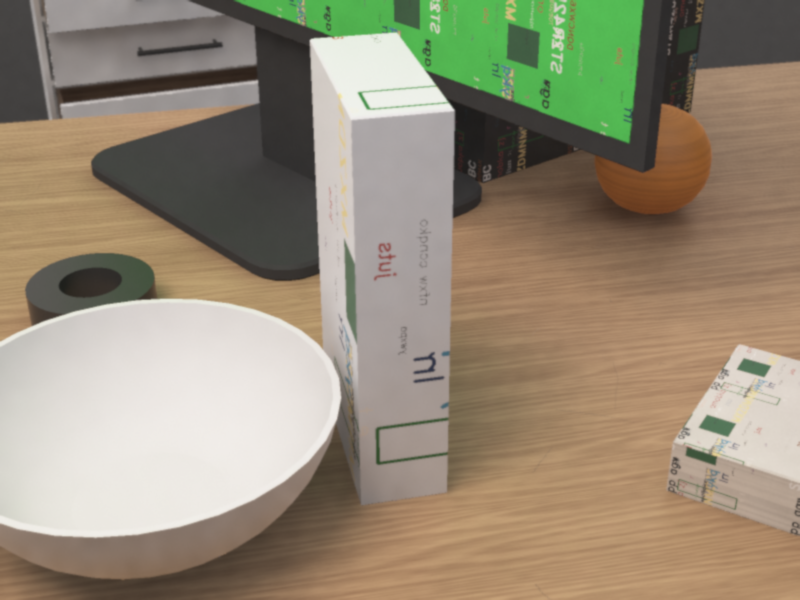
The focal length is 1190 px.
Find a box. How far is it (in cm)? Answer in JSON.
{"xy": [385, 258], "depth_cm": 43.3}
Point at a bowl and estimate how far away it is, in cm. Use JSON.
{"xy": [156, 434], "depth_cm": 52.1}
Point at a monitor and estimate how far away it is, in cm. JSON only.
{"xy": [470, 55], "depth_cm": 58.4}
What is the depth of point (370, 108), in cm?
41.0
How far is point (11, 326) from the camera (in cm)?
61.2
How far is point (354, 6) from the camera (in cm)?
63.9
